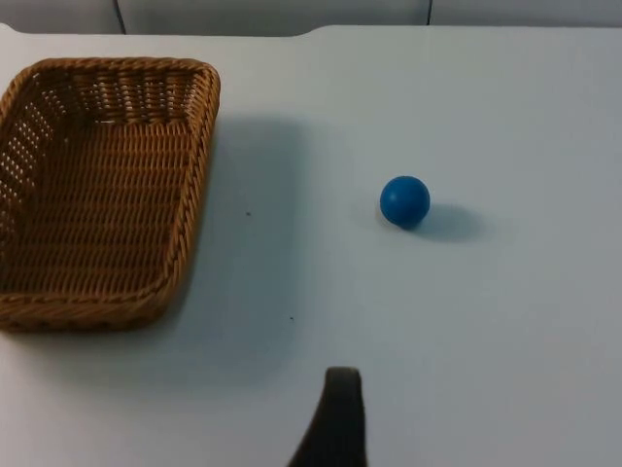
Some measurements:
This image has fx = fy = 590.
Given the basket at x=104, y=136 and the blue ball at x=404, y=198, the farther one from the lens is the basket.
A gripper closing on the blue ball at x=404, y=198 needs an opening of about 4.2 centimeters.
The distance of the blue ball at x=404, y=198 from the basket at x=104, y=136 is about 31.0 centimeters.
